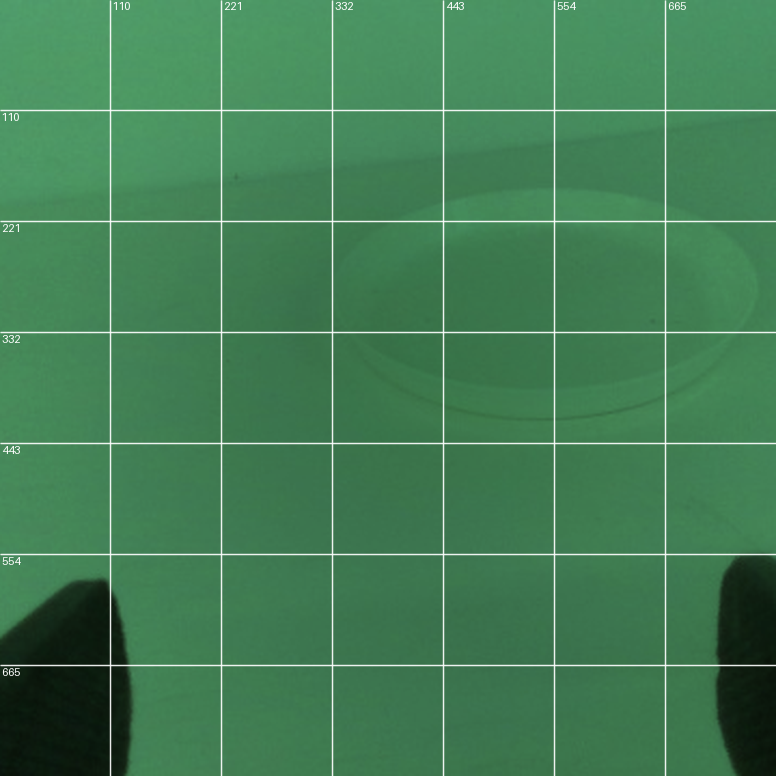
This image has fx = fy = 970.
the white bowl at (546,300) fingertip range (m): 0.35
